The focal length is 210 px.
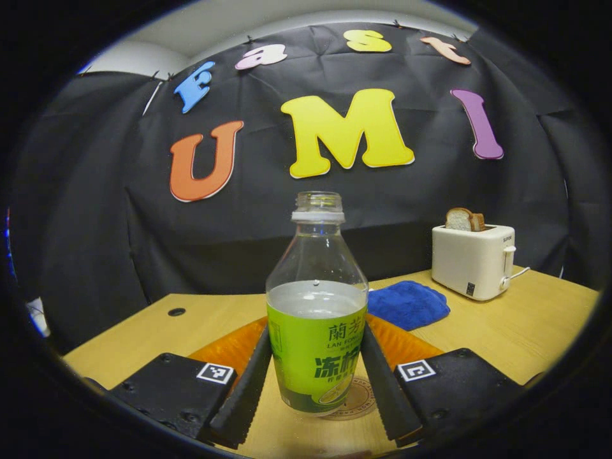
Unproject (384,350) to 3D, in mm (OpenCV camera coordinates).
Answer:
(40, 71, 81)

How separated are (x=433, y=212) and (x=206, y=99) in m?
0.892

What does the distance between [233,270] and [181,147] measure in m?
0.514

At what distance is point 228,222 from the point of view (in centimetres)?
52.0

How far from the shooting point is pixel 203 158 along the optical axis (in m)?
0.542

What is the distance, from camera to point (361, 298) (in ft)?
0.324

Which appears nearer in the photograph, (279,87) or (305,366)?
(305,366)

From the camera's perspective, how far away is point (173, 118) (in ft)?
1.861

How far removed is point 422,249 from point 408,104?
1.572 ft

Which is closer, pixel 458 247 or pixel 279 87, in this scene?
pixel 458 247

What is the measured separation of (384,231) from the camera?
465mm

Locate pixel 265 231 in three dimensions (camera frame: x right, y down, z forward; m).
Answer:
(-0.103, 0.005, 0.503)

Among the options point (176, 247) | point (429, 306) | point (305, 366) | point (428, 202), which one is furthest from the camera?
point (176, 247)

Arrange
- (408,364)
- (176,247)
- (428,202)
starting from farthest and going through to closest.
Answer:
(176,247) > (428,202) > (408,364)

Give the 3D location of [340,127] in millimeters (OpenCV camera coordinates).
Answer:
(86, -303, 458)

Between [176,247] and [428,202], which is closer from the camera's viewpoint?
[428,202]

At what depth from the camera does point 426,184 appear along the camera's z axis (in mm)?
441

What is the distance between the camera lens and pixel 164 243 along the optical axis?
56.3 centimetres

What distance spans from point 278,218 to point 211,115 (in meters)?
0.500

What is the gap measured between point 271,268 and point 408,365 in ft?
1.584

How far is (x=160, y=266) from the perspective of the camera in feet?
1.920

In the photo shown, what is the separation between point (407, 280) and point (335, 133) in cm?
47.2

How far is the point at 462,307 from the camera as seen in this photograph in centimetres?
27.6
